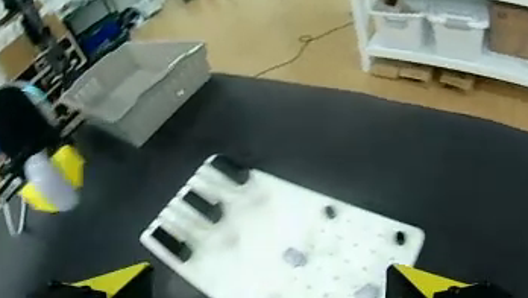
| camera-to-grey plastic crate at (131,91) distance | 70 centimeters |
